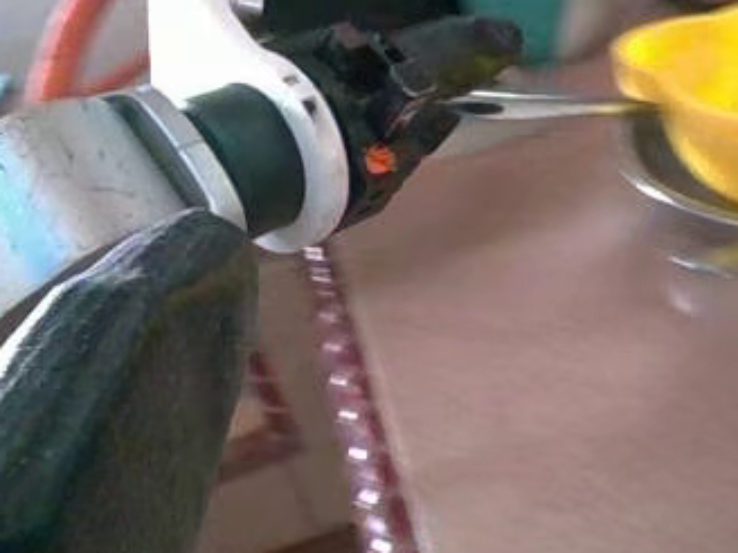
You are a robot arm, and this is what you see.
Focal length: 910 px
Depth estimate for pixel x=181, y=434, please. Use centimeters. Leave out the unit. 8.2
Say the depth of pixel x=214, y=340. Use centimeters. Leave out the unit. 9.0
What is the depth value of pixel x=109, y=378, in centimeters? Leave out the unit. 7.0
Which is closer: pixel x=136, y=178, pixel x=361, y=484? pixel x=136, y=178
Estimate how far from the lens pixel x=343, y=203 is. Use centimeters. Leave out the unit. 27.7
dist pixel x=136, y=178 to pixel x=361, y=484, in centimeters? Leave out the unit. 11.4
Depth to pixel x=302, y=144, please. Use centimeters. Leave out the unit. 26.6
